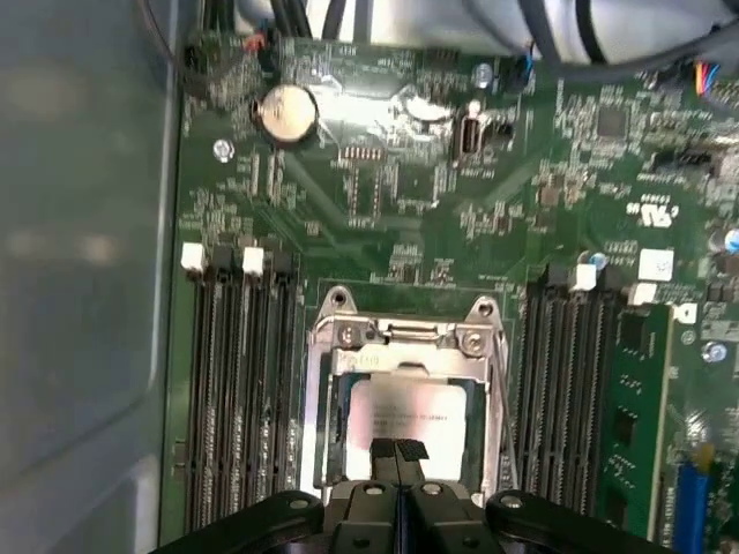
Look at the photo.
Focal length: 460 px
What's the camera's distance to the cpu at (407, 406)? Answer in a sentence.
The range from the camera to the cpu at (407, 406) is 6.7 inches.

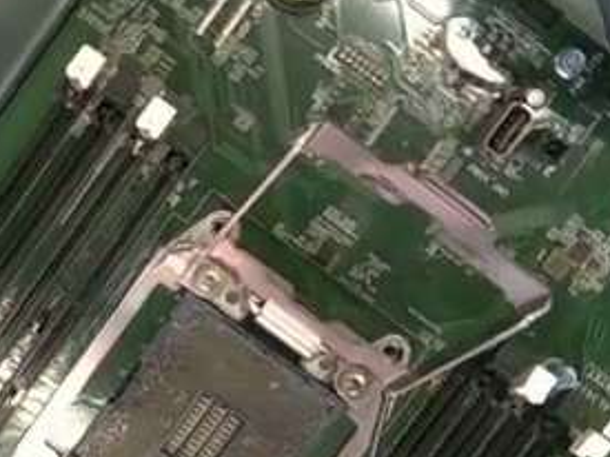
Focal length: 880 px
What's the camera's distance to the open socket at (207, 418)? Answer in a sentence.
The range from the camera to the open socket at (207, 418) is 9.1 inches.

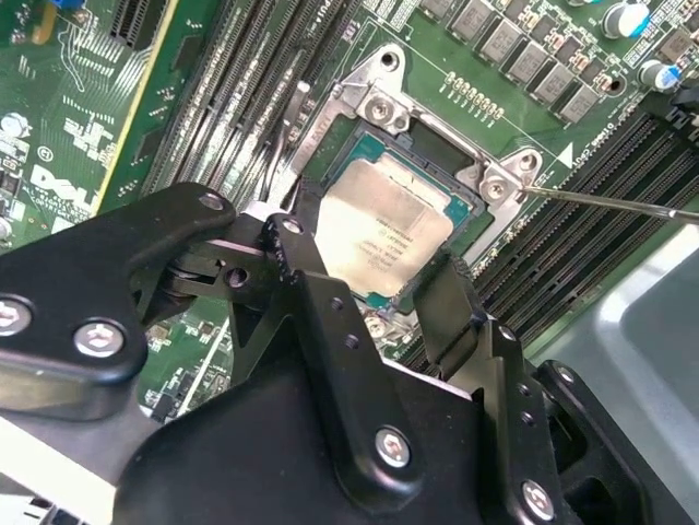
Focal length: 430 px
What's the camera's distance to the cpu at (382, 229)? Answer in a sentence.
The range from the camera to the cpu at (382, 229) is 5.9 inches.

